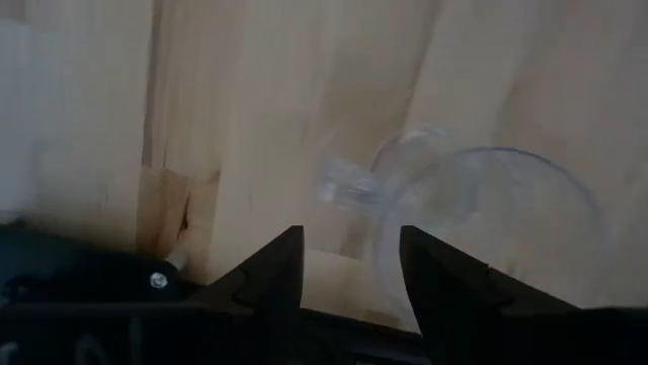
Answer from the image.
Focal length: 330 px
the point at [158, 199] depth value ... 0.187 m
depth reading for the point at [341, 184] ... 0.182 m
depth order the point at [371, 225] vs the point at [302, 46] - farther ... The point at [371, 225]
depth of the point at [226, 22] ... 0.160 m
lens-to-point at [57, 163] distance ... 0.182 m
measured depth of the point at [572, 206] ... 0.184 m
